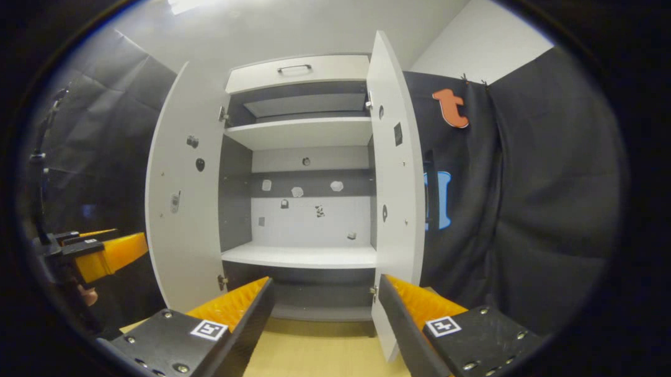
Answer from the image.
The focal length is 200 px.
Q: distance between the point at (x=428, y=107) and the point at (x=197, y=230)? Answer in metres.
approx 1.151 metres
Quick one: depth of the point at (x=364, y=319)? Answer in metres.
It's 0.478 metres away.
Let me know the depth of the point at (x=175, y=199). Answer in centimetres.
Close to 33.6 centimetres.
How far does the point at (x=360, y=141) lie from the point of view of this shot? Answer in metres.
0.740 metres.
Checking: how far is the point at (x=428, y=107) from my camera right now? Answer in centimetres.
88.8 centimetres, roughly.
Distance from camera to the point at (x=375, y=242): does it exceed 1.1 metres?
no
